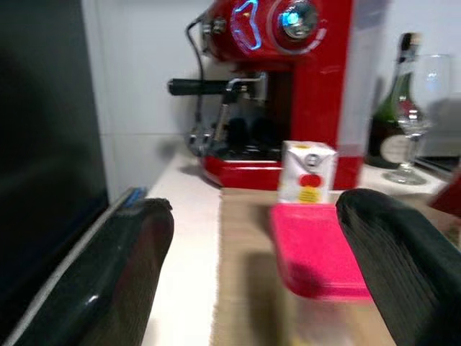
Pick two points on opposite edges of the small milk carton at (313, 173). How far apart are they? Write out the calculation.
Physical size ≈ 4.5 cm
Opposite edges: (282, 170), (333, 176)
Size in pixels = sqrt((333 - 282)^2 + (176 - 170)^2) = 51 px
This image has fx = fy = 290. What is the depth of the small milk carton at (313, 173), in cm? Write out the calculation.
Distance = focal length * physical size / size in pixels = 290 * 4.5 / 51 = 25.6 cm
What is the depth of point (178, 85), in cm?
48.4
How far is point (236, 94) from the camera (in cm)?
43.0
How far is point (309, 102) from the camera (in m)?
0.402
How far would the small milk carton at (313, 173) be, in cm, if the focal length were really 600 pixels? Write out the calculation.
Distance = focal length * physical size / size in pixels = 600 * 4.5 / 51 = 52.9 cm
